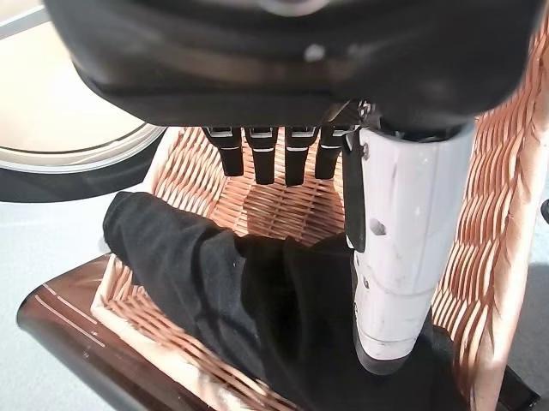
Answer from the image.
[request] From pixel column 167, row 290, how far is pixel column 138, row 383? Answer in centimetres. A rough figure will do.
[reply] 9
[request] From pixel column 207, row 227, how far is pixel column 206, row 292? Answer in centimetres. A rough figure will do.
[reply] 5
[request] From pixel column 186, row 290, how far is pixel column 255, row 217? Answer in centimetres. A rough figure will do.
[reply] 13
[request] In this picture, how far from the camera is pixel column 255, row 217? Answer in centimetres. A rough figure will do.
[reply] 33
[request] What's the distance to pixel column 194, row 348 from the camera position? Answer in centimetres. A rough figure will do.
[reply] 22
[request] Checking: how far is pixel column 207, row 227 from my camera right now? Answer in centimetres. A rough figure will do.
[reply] 23
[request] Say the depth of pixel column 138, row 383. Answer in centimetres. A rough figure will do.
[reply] 23
